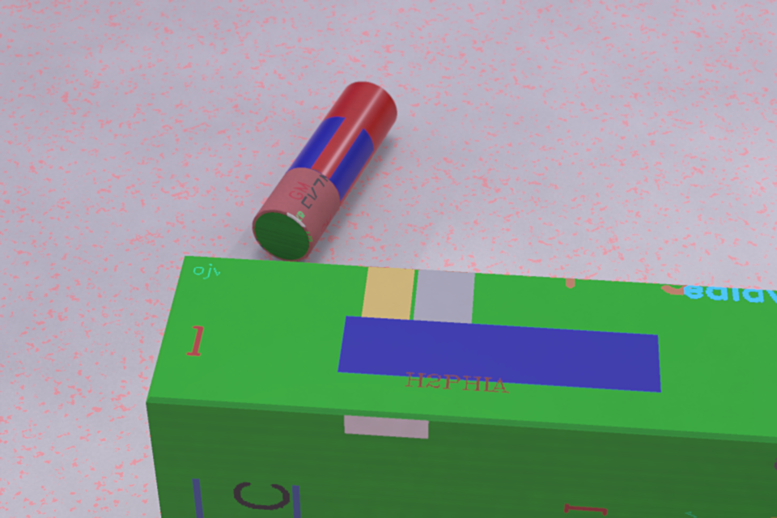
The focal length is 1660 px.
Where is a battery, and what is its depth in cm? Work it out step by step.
Pixel: (324, 171)
Edge pixels: (299, 153), (351, 188)
Apparent size = √((351 - 299)² + (188 - 153)²) = 63 px
Physical size ≈ 1.8 cm
Distance from the camera = focal length × physical size / apparent size = 1660 × 1.8 / 63 = 47.4 cm
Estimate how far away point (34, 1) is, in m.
0.560
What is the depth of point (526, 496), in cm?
31.3
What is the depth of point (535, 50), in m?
0.540
